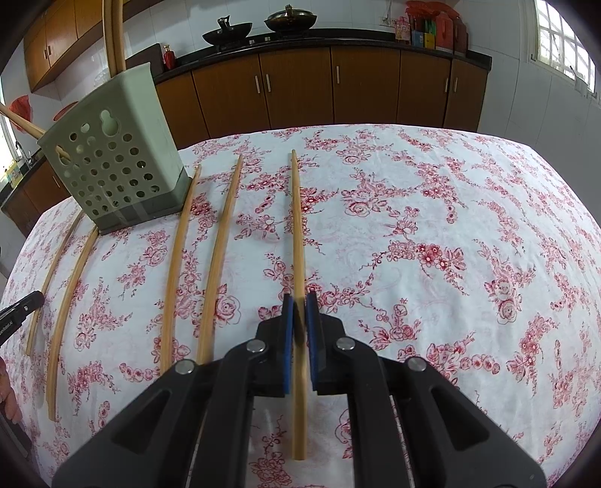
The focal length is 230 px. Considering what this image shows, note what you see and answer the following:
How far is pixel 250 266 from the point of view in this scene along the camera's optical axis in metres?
0.152

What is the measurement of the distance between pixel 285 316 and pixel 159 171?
166mm

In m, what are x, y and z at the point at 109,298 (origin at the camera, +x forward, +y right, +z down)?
(0.140, -0.160, 0.045)

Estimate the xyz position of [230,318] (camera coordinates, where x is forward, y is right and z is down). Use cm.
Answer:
(12.8, -4.1, 4.4)

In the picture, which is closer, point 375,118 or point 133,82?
point 133,82

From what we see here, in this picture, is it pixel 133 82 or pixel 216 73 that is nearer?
pixel 133 82

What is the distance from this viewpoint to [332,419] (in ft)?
0.288

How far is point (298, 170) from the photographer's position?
8.74 inches

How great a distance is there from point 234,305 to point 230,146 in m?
0.223

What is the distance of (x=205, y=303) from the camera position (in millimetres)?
134

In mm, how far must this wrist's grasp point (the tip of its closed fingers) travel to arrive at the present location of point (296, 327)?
14

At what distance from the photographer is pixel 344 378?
64mm

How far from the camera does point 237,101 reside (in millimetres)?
1075

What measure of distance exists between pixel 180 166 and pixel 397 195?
21.3cm

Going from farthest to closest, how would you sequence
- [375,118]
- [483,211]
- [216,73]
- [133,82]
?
1. [375,118]
2. [216,73]
3. [483,211]
4. [133,82]

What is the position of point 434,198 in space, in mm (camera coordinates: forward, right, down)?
(182, 123, -42)

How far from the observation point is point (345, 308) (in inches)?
5.00

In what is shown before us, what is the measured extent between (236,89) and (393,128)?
1.107 m

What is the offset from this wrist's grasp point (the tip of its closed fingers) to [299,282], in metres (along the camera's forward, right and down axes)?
(0.010, -0.001, -0.014)

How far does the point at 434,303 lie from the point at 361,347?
0.254ft

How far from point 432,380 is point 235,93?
4.496 feet

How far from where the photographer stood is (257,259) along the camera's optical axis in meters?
0.155

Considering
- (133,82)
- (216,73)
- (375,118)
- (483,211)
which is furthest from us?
(375,118)

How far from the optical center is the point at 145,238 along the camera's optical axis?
0.181 meters

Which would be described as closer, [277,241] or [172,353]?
[172,353]

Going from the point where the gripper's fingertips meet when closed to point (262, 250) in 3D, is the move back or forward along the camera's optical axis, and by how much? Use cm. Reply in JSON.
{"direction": "forward", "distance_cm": 3.1}

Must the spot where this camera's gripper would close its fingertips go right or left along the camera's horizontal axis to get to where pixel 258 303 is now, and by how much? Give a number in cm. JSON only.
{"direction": "left", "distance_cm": 2.6}
